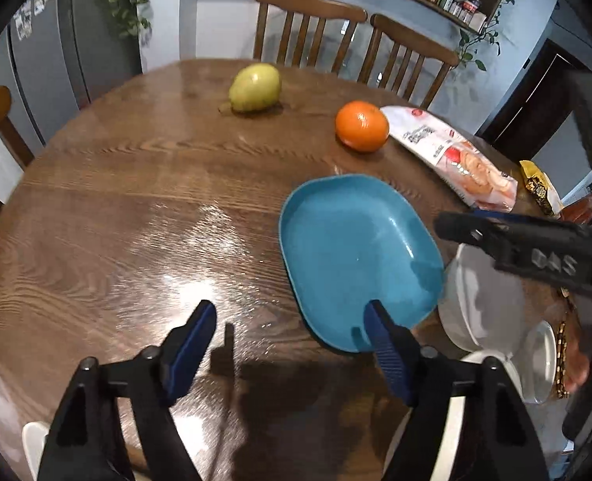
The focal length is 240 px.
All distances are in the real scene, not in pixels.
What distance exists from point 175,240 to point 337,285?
0.124m

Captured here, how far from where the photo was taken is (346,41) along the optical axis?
2.235 feet

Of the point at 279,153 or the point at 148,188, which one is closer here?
the point at 148,188

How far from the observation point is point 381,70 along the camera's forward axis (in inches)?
32.77

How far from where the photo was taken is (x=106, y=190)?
169mm

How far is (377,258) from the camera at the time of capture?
0.625 ft

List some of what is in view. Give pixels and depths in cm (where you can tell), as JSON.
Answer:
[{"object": "smaller white cup-like bowl", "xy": [540, 361]}, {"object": "larger white bowl", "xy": [458, 424]}, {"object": "blue plate", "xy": [355, 255], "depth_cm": 18.7}, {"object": "round wooden table", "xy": [116, 219], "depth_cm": 16.0}]

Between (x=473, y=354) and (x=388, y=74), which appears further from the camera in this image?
(x=388, y=74)

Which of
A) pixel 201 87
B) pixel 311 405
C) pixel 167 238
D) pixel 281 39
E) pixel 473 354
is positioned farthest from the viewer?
pixel 281 39

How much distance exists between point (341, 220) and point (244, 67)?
12.61 inches

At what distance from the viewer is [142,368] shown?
0.200 ft

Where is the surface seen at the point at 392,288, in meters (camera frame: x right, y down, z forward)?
(0.077, 0.038, 0.178)

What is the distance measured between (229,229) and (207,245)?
0.83 inches

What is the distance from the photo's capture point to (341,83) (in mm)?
345

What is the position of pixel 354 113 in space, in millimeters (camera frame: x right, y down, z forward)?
(60, -130, 218)

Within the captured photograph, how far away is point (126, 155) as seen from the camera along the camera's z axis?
19.2 centimetres

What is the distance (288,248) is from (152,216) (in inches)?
4.45

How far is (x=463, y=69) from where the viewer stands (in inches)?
30.98
